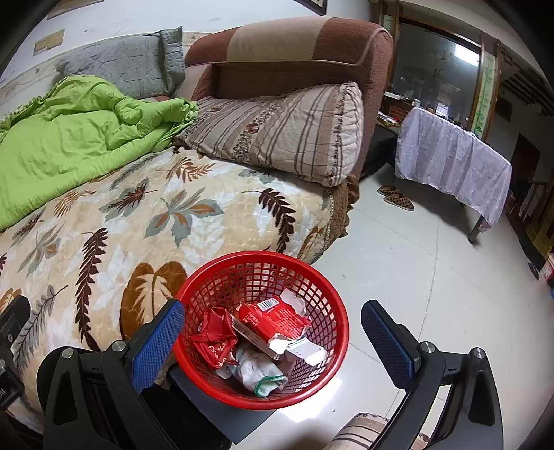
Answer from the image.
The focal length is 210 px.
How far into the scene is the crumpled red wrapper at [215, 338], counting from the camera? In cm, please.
25.9
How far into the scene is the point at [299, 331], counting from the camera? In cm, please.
26.7
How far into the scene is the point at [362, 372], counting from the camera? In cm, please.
56.9
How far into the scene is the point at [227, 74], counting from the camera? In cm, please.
72.9
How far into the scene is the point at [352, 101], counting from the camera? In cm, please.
42.2
